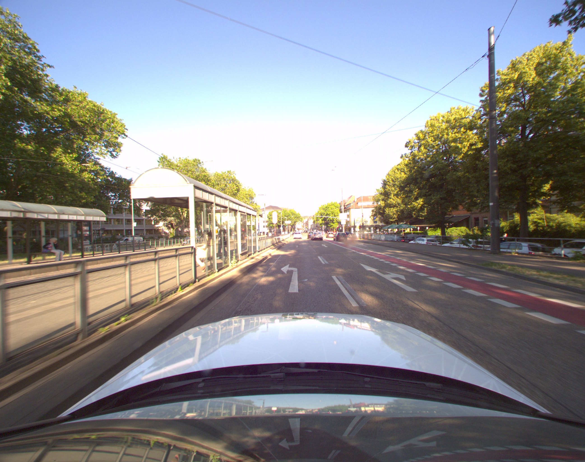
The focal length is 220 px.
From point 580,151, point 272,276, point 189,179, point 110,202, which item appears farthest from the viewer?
point 110,202

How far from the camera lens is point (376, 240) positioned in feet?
102

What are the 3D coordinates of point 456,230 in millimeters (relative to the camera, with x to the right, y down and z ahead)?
(27896, 81, 38296)

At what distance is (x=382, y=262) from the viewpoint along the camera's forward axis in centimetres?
1044

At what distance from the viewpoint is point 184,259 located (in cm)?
1385

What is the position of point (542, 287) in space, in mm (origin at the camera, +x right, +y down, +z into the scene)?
(6456, 1488, 5745)

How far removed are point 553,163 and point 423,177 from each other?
13893mm

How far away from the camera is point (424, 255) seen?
44.1 feet

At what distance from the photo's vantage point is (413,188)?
92.1 feet

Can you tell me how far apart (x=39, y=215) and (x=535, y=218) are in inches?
1622

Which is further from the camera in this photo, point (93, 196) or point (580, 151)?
point (93, 196)

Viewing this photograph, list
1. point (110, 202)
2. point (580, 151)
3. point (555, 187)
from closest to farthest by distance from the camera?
point (580, 151)
point (555, 187)
point (110, 202)

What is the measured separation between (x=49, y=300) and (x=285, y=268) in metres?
6.60

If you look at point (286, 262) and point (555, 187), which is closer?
point (286, 262)

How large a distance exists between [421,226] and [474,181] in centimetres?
3357

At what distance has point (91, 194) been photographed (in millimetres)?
22718

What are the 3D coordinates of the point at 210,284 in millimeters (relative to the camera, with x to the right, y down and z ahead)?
(-2289, 1446, 5850)

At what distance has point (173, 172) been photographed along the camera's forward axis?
570 centimetres

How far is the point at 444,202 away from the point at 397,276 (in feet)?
79.7

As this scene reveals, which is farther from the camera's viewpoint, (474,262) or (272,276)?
(474,262)

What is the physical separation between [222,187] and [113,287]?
54499mm

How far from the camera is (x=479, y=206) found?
2002 centimetres

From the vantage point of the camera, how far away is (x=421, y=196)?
28115 millimetres
